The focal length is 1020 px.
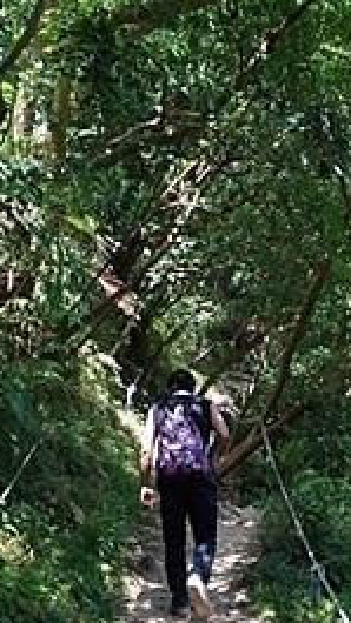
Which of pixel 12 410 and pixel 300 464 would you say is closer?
pixel 12 410

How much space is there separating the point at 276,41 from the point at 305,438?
4.50 metres

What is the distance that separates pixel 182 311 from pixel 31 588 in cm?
930

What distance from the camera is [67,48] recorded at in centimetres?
774

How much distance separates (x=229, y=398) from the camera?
51.1 ft

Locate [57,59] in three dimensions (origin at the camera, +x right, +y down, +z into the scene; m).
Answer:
(-0.89, -1.91, 7.81)

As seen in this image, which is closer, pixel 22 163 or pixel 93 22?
pixel 22 163

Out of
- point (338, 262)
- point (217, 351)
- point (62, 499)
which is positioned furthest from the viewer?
point (217, 351)

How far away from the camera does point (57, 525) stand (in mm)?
7354

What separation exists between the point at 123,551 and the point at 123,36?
13.3 ft

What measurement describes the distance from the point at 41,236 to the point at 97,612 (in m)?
2.45

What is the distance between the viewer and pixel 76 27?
7666mm

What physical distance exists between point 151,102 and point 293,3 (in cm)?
157

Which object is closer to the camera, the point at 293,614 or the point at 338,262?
the point at 293,614

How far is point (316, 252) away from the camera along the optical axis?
31.9 feet

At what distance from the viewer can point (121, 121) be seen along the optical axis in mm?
8841

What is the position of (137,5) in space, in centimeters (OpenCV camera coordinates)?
(-29, -236, 795)

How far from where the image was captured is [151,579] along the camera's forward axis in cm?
824

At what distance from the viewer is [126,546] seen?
8.12m

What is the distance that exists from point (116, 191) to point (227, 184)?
1136 mm

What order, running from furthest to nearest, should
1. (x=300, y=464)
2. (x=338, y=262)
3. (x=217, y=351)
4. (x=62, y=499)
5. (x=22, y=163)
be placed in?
(x=217, y=351) → (x=300, y=464) → (x=338, y=262) → (x=62, y=499) → (x=22, y=163)

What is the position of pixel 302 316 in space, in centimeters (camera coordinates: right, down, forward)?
(125, 5, 999)

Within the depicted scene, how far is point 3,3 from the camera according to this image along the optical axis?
7.41m
